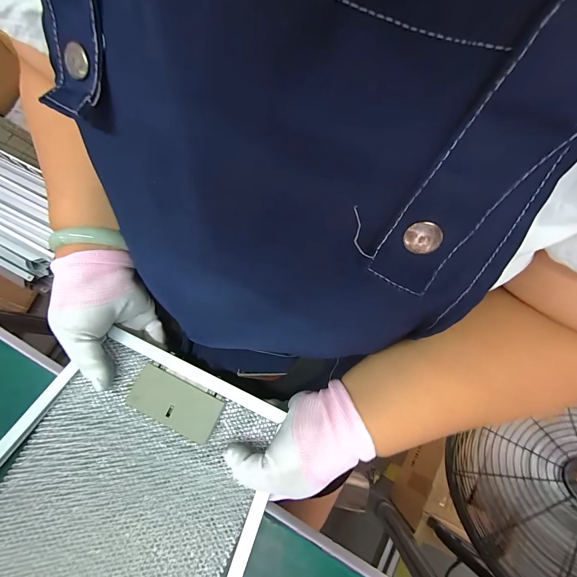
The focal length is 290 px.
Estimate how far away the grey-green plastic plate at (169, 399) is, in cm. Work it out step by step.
Opposite edges: (134, 382), (216, 425)
Actual size ≈ 8.6 cm
Apparent size = √((216 − 134)² + (425 − 382)²) = 93 px
Distance = focal length × actual size / apparent size = 290 × 8.6 / 93 = 26.8 cm
